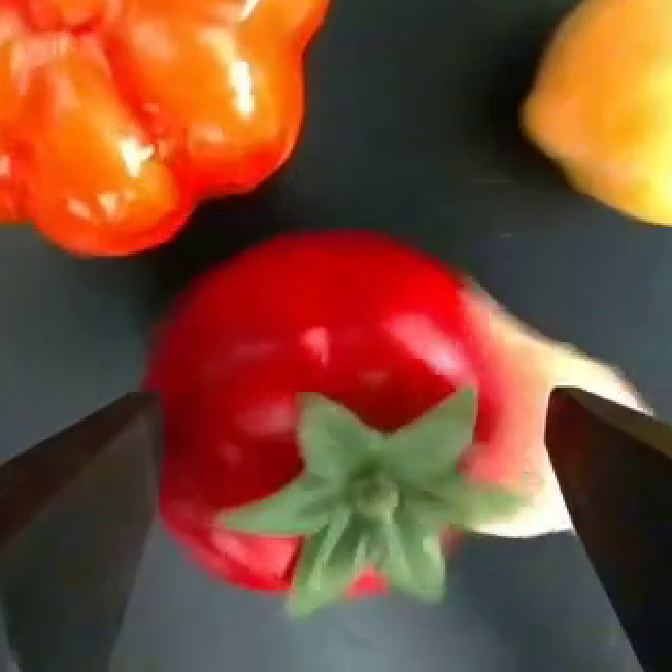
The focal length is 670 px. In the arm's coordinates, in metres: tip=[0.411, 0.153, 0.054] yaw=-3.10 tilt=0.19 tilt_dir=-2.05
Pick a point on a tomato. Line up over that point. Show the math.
Tomato: at (332, 405)
Where the gripper would land: (369, 415)
Gap right in the picture ≈ -0.007 m
Gap up in the picture ≈ 0.005 m
Picture right, in the arm's axes = (cos(yaw), sin(yaw)) = (cos(-3.10), sin(-3.10)) = (-0.999, -0.042)
Picture up, in the arm's axes = (-sin(yaw), cos(yaw)) = (0.042, -0.999)
Move = gap right * picture right + gap up * picture up = -0.007 * (-0.999, -0.042) + 0.005 * (0.042, -0.999) = (0.007, -0.005) m
New position = tip + move = (0.411, 0.153) + (0.007, -0.005) = (0.418, 0.148) m
Distance to move = sqrt(0.007^2 + (-0.005)^2) = 0.009 m
Already lined up (within 0.02 m)? 0.009 < 0.02, so yes
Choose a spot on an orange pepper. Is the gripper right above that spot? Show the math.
Orange pepper: at (77, 64)
Where the gripper would land: (369, 415)
Gap right in the picture ≈ -0.043 m
Gap up in the picture ≈ 0.054 m
Picture right, in the arm's axes = (cos(yaw), sin(yaw)) = (cos(-3.10), sin(-3.10)) = (-0.999, -0.042)
Picture up, in the arm's axes = (-sin(yaw), cos(yaw)) = (0.042, -0.999)
Move = gap right * picture right + gap up * picture up = -0.043 * (-0.999, -0.042) + 0.054 * (0.042, -0.999) = (0.045, -0.052) m
New position = tip + move = (0.411, 0.153) + (0.045, -0.052) = (0.456, 0.101) m
Distance to move = sqrt(0.045^2 + (-0.052)^2) = 0.069 m
Lined up (within 0.02 m)? 0.069 >= 0.02, so no
